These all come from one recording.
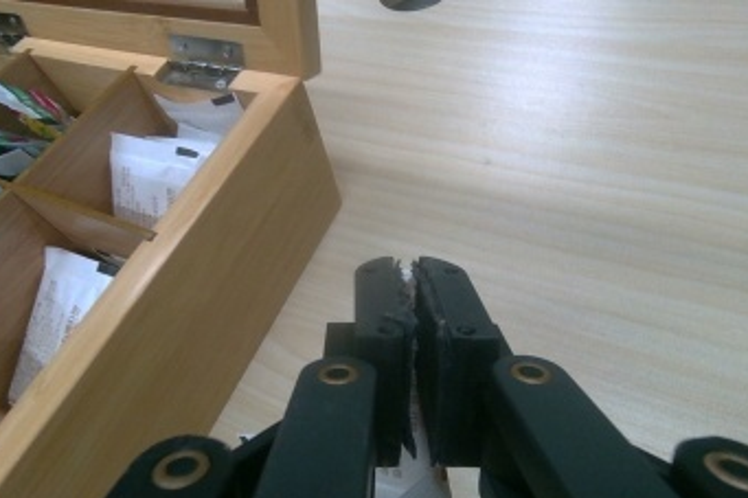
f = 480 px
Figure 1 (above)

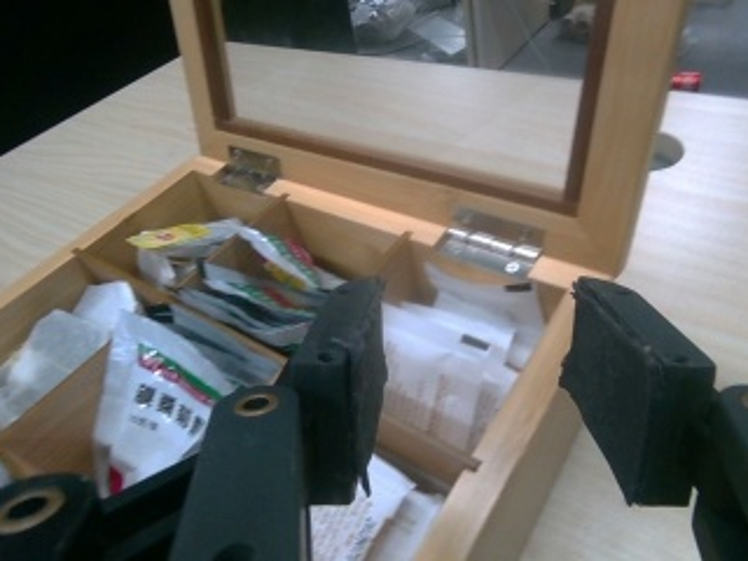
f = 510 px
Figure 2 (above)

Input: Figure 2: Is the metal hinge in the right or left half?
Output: Right.
